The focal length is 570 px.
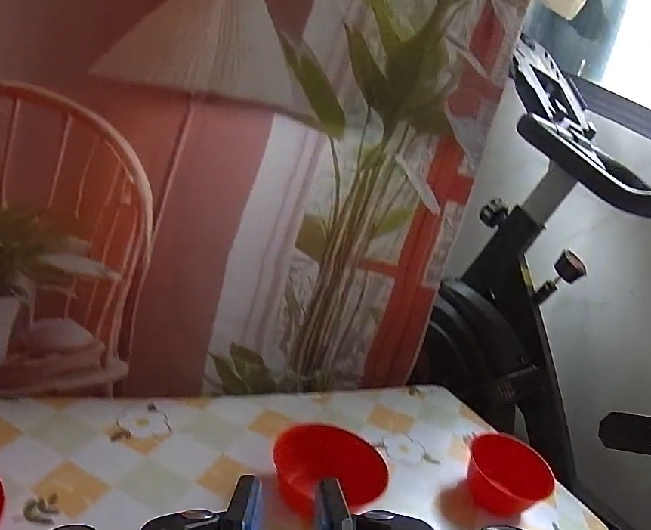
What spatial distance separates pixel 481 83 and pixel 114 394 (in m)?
0.70

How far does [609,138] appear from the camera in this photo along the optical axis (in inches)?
43.06

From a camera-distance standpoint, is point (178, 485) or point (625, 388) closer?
point (178, 485)

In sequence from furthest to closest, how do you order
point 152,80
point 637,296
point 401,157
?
point 637,296 → point 401,157 → point 152,80

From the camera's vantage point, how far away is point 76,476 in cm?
45.8

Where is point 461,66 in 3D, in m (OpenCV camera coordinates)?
(0.200, -0.295, 0.777)

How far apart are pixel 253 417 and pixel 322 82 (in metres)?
0.41

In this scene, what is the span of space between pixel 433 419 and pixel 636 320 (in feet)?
1.99

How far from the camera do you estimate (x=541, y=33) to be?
1371 millimetres

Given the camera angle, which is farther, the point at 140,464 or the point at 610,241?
the point at 610,241

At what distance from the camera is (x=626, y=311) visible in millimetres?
1074

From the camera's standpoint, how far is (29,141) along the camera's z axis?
1.611 ft

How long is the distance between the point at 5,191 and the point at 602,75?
1332mm

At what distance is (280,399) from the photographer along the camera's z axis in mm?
684

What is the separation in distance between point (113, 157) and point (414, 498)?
0.49 metres

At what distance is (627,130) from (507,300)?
493 mm

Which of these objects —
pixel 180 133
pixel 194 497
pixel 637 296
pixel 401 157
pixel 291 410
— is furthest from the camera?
pixel 637 296

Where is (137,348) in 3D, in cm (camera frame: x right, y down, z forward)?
(-24.7, 10.6, 70.9)

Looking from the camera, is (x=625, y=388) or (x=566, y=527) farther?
(x=625, y=388)

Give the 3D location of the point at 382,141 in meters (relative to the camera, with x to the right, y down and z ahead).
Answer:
(0.079, -0.171, 0.763)

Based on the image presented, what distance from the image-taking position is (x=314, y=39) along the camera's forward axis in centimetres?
62.4

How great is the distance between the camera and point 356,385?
37.18 inches

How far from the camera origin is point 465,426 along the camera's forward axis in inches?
29.48
